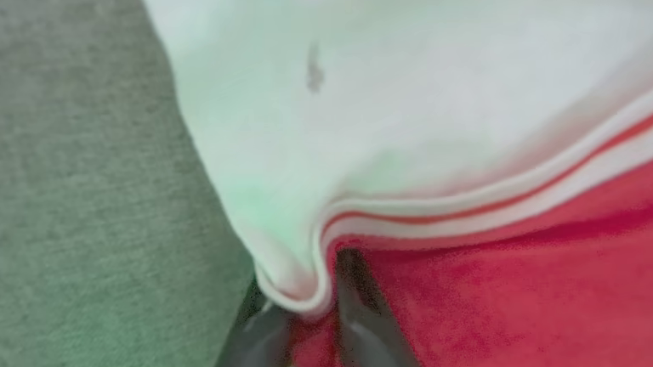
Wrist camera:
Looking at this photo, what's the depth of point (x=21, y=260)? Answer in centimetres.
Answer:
9.1 centimetres
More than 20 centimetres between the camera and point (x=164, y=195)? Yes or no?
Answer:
No
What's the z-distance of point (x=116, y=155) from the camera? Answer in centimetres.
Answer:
8.5 centimetres
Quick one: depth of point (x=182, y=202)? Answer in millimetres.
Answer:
87 millimetres
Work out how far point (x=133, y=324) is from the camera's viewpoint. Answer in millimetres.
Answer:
95 millimetres
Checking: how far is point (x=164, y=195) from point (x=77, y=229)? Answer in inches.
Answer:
0.8 inches
